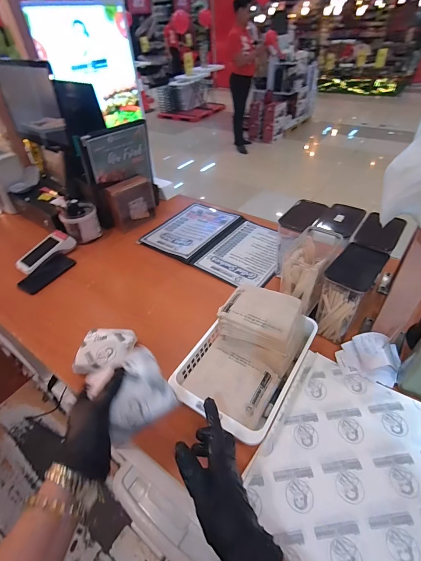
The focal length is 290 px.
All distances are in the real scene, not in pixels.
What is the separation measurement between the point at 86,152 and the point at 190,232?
398 mm

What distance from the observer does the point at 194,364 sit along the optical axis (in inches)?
23.92

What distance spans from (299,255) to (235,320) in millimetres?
217

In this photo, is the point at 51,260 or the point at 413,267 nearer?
the point at 413,267

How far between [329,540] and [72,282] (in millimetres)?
830

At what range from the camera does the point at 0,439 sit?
4.607 ft

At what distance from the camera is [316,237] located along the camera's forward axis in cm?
69.1

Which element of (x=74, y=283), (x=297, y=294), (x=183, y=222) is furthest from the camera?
(x=183, y=222)

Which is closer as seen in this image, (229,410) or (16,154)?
(229,410)

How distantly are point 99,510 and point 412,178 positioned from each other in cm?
151.6

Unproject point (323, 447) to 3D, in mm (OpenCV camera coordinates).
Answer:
(196, 289, 507)

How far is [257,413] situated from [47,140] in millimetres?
2110

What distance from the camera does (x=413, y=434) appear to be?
51.4cm

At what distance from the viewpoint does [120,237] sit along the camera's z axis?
3.388ft

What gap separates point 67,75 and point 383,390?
1.942m

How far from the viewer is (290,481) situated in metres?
0.471

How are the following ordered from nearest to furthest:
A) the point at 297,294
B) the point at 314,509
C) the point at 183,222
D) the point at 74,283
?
1. the point at 314,509
2. the point at 297,294
3. the point at 74,283
4. the point at 183,222

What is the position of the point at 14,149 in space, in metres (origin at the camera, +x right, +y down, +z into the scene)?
(-0.762, -0.507, 1.138)

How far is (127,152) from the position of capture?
98.3 cm

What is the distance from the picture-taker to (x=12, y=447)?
53.65 inches

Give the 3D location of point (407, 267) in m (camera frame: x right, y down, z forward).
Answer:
(0.357, -0.023, 0.531)

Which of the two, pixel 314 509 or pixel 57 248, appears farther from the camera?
pixel 57 248

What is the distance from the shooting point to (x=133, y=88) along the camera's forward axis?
1.815 metres
